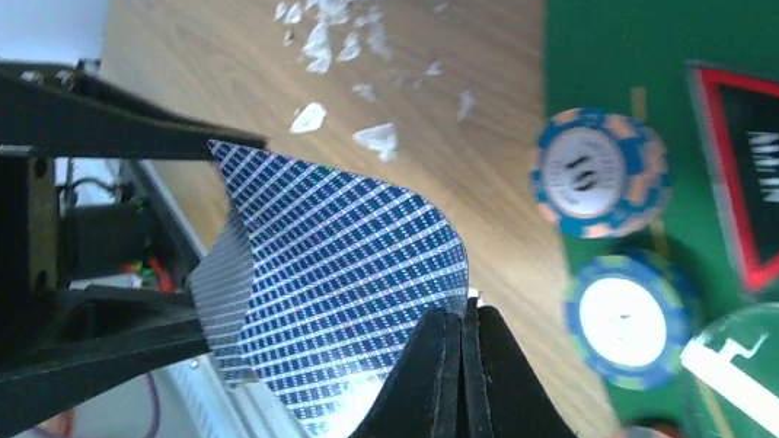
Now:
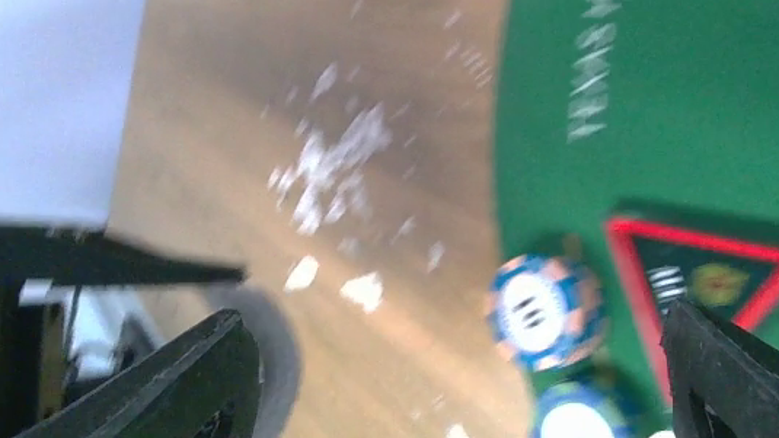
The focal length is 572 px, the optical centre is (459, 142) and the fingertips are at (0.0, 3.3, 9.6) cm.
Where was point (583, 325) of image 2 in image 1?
[643, 192]
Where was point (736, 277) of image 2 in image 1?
out of view
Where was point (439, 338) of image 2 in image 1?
[463, 195]
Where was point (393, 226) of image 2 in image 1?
[418, 69]
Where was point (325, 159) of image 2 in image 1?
out of view
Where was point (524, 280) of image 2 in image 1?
[577, 136]
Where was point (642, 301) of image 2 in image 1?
[729, 168]
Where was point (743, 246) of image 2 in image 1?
out of view
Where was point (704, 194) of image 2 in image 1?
out of view
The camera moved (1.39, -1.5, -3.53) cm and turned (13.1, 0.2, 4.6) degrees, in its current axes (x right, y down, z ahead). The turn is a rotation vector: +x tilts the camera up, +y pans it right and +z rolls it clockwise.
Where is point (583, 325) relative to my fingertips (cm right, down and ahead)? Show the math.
In image 1: (643, 192)
Lens distortion: small
Without the rotation = (643, 192) rotated by (-13.1, -0.2, -4.6) degrees = (658, 313)
Shift in x = 658 − 583 = 75 px
Pixels from centre = 658 − 459 = 199 px
Depth = (focal length × move right − pixels from centre × move ahead) / shift = (572 × 1.39 − 199 × (-3.53)) / 75 = (795.08 − (-702.47)) / 75 = 1497.55 / 75 = 20.0 cm
Right of the camera = (x − centre x) × depth / focal length = (583 − 459) × 20.0 / 572 = 4.3 cm
Down from the camera = (y − centre y) × depth / focal length = (325 − 142) × 20.0 / 572 = 6.4 cm
From the fingertips = (right, down, depth) − fingertips = (4.3, 6.4, 20.0) − (0.0, 3.3, 9.6) = (4.3, 3.1, 10.4) cm
Would the fingertips close on that exact spot? no
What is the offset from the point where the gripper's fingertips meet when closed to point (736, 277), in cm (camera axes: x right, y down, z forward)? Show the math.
In image 1: out of view, so can't triangulate
Depth ≈ 16.3 cm
Right of the camera = (x − centre x) × depth / focal length = (736 − 459) × 16.3 / 572 = 7.9 cm
Down from the camera = (y − centre y) × depth / focal length = (277 − 142) × 16.3 / 572 = 3.8 cm
From the fingertips = (right, down, depth) − fingertips = (7.9, 3.8, 16.3) − (0.0, 3.3, 9.6) = (7.9, 0.5, 6.7) cm
Would the fingertips close on that exact spot? no
